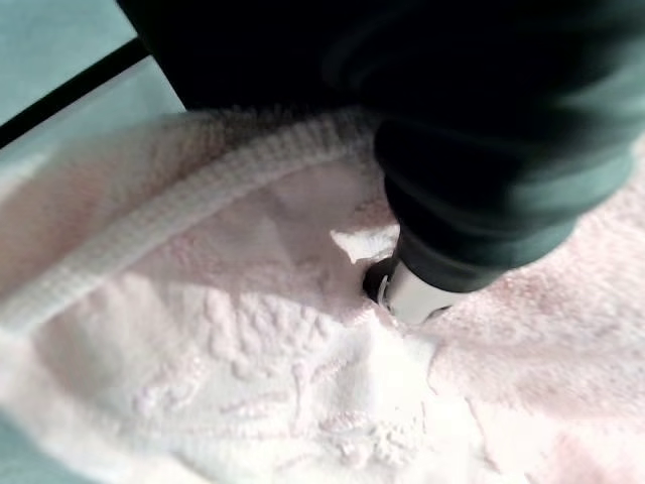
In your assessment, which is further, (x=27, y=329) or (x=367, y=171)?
(x=27, y=329)

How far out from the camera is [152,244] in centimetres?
12.1

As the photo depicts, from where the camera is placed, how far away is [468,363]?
0.135 meters

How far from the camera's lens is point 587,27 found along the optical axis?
0.036 m

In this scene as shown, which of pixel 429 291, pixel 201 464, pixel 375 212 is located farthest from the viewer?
pixel 201 464

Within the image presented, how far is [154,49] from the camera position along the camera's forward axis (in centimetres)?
7.4

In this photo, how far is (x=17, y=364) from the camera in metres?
0.136

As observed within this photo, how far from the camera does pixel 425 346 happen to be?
0.130 meters

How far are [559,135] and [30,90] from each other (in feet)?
0.690

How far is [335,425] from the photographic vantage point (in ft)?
0.410

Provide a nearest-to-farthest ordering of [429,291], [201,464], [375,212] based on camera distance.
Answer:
[429,291] < [375,212] < [201,464]

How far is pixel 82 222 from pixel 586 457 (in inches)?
9.92

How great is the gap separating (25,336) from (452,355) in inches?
7.19

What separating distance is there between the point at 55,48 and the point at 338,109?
15.1 cm

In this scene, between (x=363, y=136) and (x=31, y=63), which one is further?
(x=31, y=63)

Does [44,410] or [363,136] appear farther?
[44,410]

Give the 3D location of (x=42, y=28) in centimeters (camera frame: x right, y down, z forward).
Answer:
(-12.7, -10.5, 13.5)

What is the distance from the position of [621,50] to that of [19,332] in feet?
0.653

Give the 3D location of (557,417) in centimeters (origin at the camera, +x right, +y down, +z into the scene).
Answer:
(10.7, 7.2, 14.4)

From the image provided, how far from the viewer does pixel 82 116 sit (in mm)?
148

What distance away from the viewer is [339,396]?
0.401 ft

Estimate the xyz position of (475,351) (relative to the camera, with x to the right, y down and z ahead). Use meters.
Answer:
(0.063, 0.038, 0.132)

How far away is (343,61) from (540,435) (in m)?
0.177
